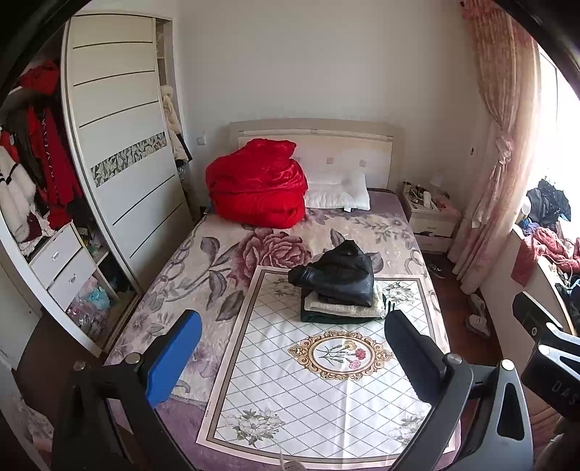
can see the wardrobe	Yes.
the white diamond-pattern cloth at pixel [290, 391] depth (from camera)	65.0 centimeters.
the black leather jacket at pixel [339, 275] camera range	81.8 centimeters.
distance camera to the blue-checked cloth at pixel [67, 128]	Blue-checked cloth not visible.
cream garment in view	Yes.
